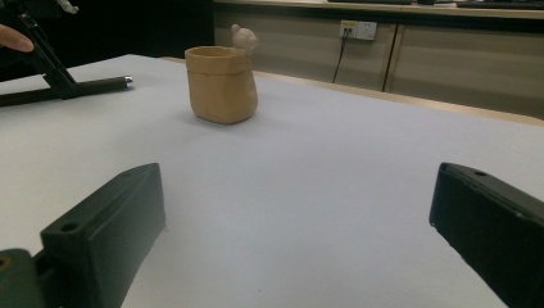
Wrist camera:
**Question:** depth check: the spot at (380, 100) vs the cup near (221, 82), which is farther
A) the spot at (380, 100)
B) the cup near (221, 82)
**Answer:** A

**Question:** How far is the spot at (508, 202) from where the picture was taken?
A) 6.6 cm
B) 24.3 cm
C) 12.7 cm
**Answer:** A

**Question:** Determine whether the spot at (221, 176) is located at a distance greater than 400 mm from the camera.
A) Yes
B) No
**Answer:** B

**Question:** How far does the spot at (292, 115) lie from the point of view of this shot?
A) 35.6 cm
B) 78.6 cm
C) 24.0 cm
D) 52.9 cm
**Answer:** A

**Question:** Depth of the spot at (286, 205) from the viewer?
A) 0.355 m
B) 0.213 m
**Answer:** B

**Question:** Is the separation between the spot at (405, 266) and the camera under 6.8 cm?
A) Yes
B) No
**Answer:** B

